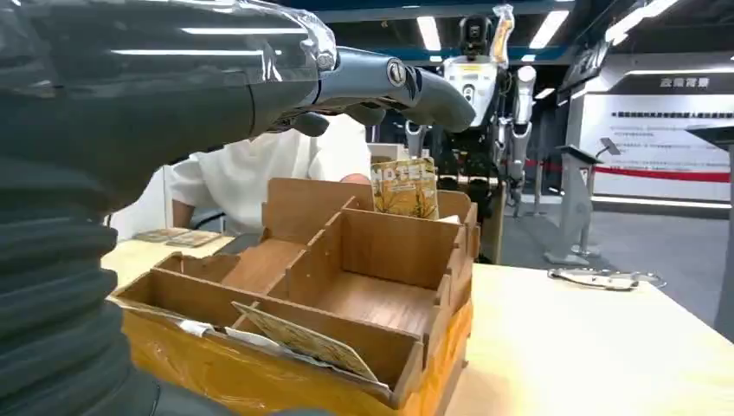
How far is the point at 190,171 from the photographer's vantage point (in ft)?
3.254

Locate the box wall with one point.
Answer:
(389, 251)

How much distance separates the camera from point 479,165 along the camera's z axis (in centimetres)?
216.0

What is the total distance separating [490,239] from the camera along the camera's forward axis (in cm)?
250.3
